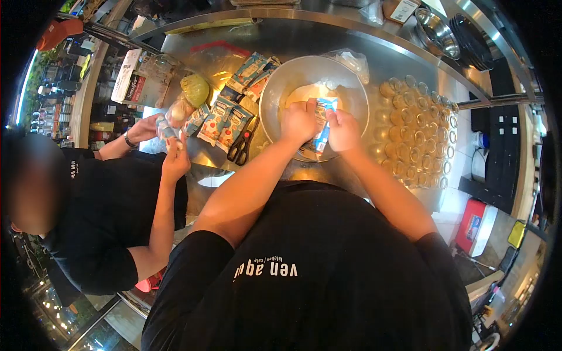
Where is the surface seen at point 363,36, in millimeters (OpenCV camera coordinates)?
(341, -572, 497)

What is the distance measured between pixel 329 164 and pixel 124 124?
194.7 centimetres

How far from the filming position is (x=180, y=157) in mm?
439

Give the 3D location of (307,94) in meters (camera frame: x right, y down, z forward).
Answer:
(0.096, -0.285, 0.564)

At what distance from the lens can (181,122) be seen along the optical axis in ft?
2.002

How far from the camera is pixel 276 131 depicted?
1.796ft

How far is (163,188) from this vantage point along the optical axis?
0.428 meters

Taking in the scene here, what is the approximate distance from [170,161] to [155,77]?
44.3 cm

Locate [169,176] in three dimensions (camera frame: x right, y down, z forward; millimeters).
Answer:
(-300, -3, 425)

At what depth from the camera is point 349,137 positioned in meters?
0.370

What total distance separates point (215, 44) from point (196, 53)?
0.313ft

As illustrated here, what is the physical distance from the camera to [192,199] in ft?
2.267

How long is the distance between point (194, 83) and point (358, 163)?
0.623m

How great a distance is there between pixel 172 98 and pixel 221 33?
0.370m

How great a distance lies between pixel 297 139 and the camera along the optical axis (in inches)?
15.62

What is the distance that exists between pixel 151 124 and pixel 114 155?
23.3 centimetres

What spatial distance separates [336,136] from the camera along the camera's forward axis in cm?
38.1

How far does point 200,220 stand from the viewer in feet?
1.043
